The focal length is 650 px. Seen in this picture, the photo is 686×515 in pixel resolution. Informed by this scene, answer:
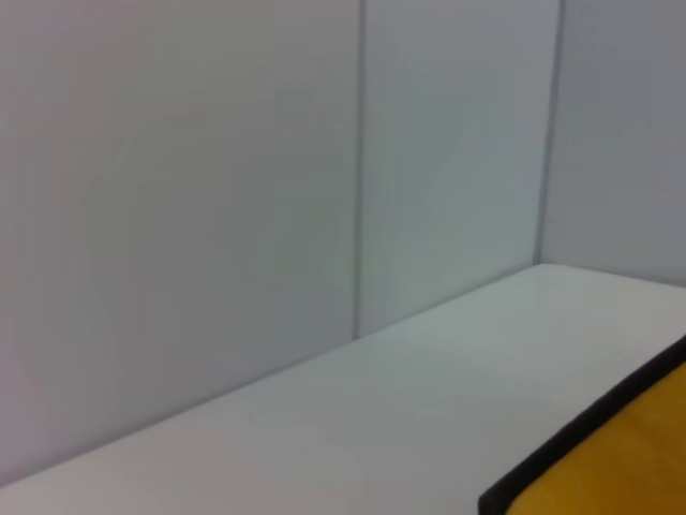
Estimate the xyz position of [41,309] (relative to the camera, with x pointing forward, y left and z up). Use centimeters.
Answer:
(40.9, 18.3, -3.0)

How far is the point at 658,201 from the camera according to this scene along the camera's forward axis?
2.640 ft

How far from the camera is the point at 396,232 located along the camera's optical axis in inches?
25.97

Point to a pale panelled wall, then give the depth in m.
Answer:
[215,193], 0.482 m

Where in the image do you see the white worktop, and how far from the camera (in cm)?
[429, 398], 56.2 cm

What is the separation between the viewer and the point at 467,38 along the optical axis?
673 millimetres

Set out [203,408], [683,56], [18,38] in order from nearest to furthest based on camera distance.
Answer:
[18,38], [203,408], [683,56]

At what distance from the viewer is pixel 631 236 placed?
0.83 m

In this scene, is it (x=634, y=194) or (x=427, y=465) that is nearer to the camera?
(x=427, y=465)

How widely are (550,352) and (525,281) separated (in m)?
0.24

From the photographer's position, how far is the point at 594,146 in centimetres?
83.0

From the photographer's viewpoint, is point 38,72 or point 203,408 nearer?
point 38,72

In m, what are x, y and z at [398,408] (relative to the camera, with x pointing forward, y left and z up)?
(0.543, -0.052, -0.122)

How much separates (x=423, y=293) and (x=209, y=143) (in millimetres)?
351

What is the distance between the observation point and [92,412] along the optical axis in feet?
1.48

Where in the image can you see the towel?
(632, 462)

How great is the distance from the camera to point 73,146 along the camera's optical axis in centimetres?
39.9

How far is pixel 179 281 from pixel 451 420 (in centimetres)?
24.2

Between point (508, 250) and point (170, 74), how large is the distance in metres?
0.56

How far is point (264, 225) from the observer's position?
0.53 metres
